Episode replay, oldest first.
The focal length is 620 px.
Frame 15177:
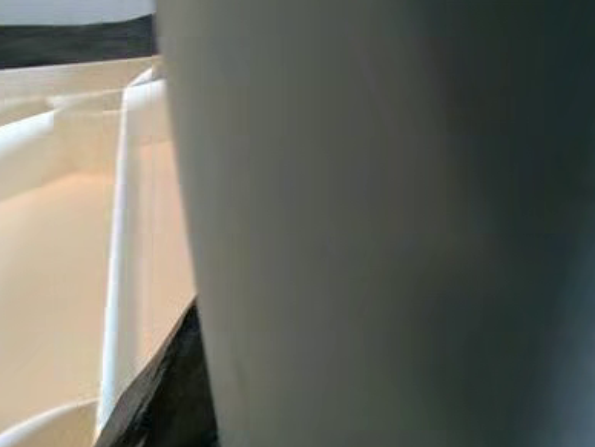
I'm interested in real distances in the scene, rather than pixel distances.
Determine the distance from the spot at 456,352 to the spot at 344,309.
About 1.0 cm.
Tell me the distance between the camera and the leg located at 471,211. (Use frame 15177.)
About 4.6 cm.
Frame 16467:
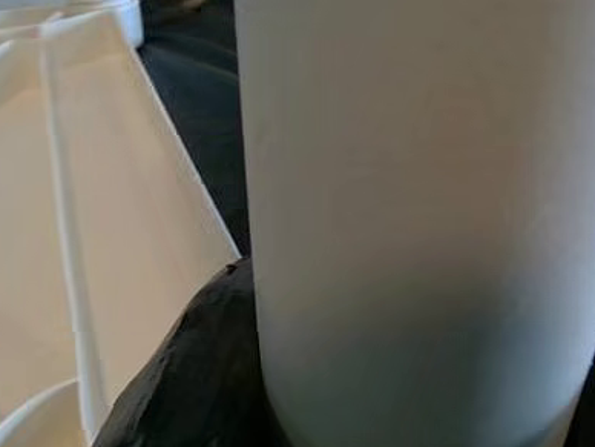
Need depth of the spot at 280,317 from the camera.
About 6.0 cm.
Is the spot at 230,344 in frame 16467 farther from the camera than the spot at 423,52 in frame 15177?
Yep.
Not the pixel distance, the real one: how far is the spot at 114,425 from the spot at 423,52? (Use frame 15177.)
About 5.1 cm.
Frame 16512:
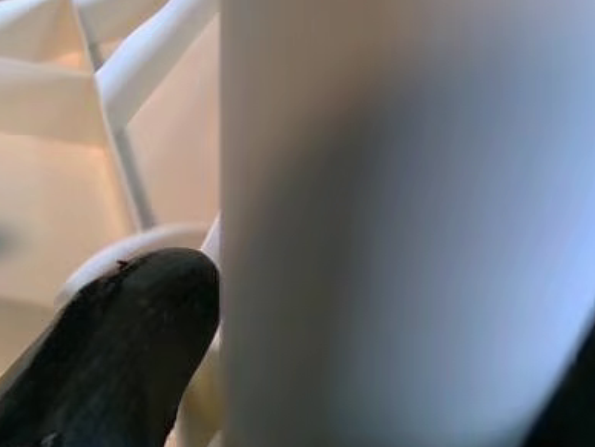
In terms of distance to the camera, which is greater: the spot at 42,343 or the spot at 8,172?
The spot at 8,172.
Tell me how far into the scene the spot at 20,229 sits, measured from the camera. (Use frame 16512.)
About 17.7 cm.
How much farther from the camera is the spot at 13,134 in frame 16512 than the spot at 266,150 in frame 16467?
16.5 cm.
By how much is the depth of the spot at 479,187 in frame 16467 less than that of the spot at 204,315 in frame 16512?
4.0 cm.
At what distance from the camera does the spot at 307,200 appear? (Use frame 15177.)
About 4.6 cm.
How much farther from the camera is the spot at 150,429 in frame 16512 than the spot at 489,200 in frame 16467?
2.5 cm.
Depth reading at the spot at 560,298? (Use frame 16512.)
About 5.6 cm.
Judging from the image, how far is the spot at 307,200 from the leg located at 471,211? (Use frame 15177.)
About 1.2 cm.
